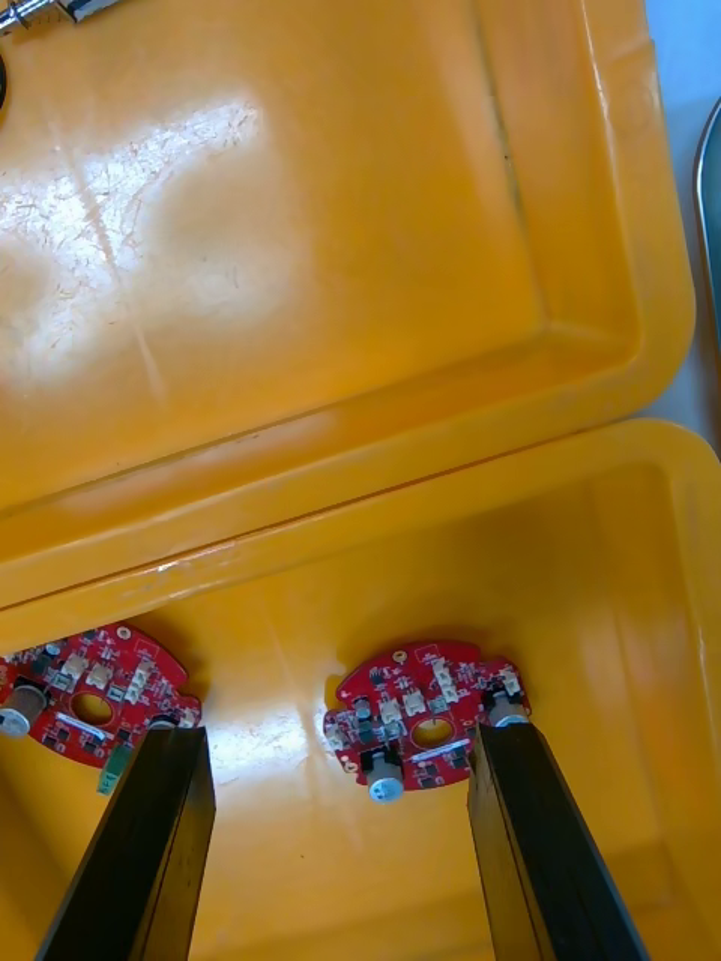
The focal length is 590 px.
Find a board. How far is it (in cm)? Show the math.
Position in the image: (424, 712)
Opposite edges: (334, 752), (519, 678)
Apparent size = √((519 - 334)² + (752 - 678)²) = 199 px
Actual size ≈ 9.0 cm
Depth = focal length × actual size / apparent size = 590 × 9.0 / 199 = 26.7 cm
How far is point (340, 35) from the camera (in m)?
0.201
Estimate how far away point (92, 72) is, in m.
0.203
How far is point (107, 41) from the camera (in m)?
0.201
